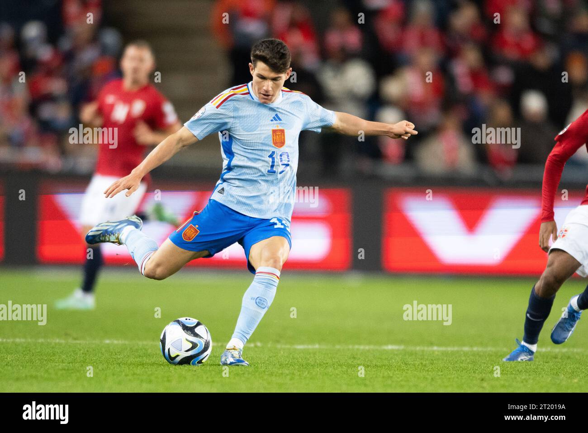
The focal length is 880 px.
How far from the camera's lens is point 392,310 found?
425 inches

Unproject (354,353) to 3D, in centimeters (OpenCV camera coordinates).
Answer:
(51, 115, 738)

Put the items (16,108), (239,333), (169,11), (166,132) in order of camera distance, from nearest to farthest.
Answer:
(239,333) < (166,132) < (16,108) < (169,11)

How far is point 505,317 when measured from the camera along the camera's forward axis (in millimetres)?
10273

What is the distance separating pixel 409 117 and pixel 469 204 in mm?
2688

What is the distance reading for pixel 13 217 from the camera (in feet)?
44.7

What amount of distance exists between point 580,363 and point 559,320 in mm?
367

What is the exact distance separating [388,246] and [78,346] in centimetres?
747

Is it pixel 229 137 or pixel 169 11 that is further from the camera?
pixel 169 11

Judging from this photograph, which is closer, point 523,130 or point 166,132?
point 166,132

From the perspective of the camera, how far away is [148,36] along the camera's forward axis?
18.4 m

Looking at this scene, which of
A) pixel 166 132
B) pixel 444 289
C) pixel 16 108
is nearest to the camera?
pixel 166 132

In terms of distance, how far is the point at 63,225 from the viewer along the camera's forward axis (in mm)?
13797

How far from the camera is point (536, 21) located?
1775 centimetres

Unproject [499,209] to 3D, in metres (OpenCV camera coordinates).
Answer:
(3.23, -0.11, 13.91)

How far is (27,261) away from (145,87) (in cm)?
484

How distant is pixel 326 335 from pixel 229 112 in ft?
9.63

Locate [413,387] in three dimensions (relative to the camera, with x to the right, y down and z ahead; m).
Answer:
(0.77, 1.10, 5.71)

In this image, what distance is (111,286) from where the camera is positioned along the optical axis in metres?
12.9

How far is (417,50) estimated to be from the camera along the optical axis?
54.6 ft

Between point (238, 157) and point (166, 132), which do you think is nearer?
point (238, 157)

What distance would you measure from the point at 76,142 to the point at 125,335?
23.6 feet

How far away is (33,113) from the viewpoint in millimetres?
15914
